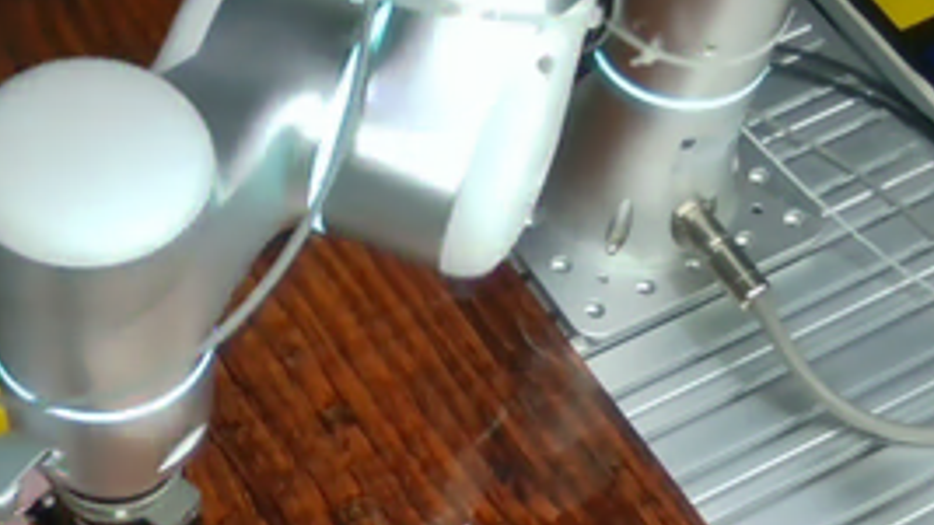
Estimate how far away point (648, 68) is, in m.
1.06
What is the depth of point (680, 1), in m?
1.01
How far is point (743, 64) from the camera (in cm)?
105.8
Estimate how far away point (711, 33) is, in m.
1.02
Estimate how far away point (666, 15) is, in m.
1.02
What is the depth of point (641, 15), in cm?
103.6
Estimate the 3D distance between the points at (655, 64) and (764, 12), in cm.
7.5
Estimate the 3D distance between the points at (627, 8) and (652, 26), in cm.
2.1
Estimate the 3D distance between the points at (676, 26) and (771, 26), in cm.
6.5
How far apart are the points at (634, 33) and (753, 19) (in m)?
0.07
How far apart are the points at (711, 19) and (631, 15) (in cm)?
5.4
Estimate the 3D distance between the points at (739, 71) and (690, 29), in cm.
6.0
